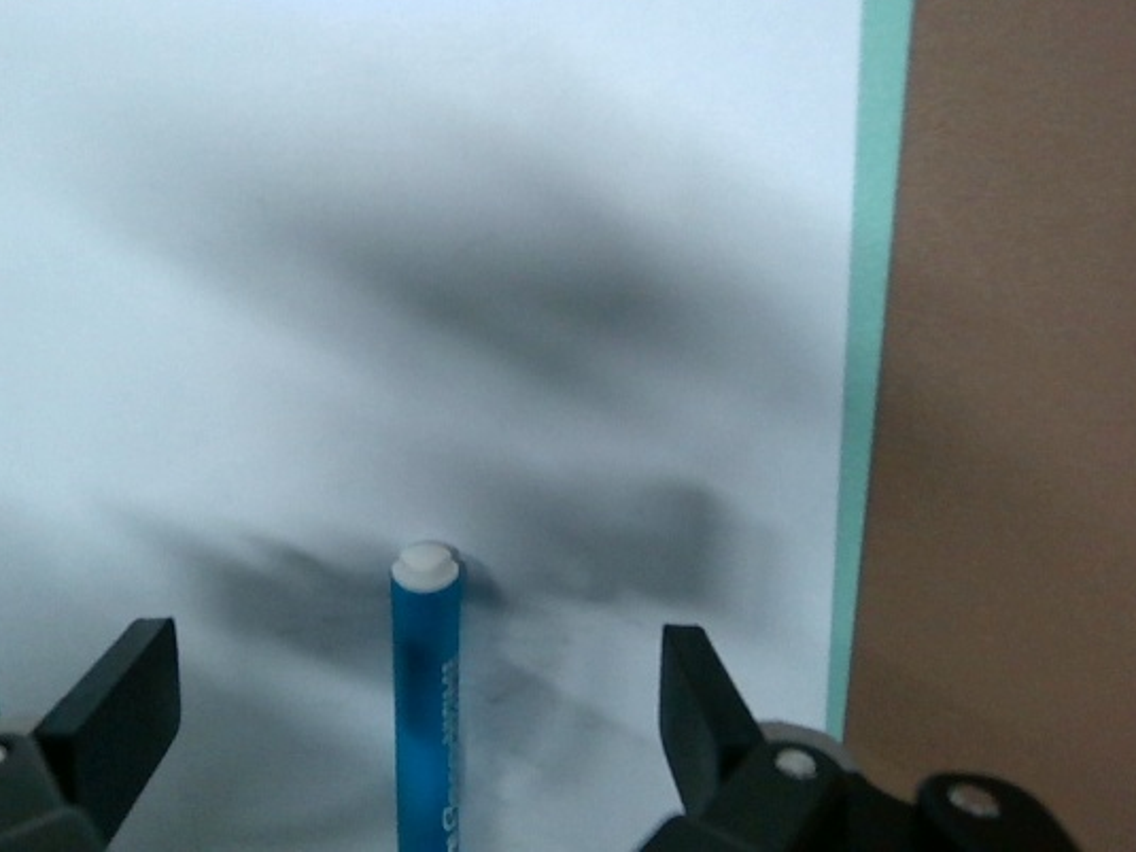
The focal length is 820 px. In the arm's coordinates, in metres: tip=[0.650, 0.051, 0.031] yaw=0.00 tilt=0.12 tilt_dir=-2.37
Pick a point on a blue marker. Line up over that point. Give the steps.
Blue marker: at (425, 574)
Going straight down, the gripper lands at: (439, 597)
Offset right in the image ≈ -0.004 m
Offset up in the image ≈ 0.003 m
Image right, in the arm's axes = (cos(yaw), sin(yaw)) = (cos(0.00), sin(0.00)) = (1.000, 0.000)
Image up, in the arm's axes = (-sin(yaw), cos(yaw)) = (0.000, 1.000)
Move = offset right * image right + offset up * image up = -0.004 * (1.000, 0.000) + 0.003 * (0.000, 1.000) = (-0.004, 0.003) m
Goal = tip + move = (0.650, 0.051) + (-0.004, 0.003) = (0.646, 0.054) m
Distance to move = sqrt((-0.004)^2 + 0.003^2) = 0.005 m
Lined up to begin with (within 0.02 m)? 0.005 < 0.02, so yes
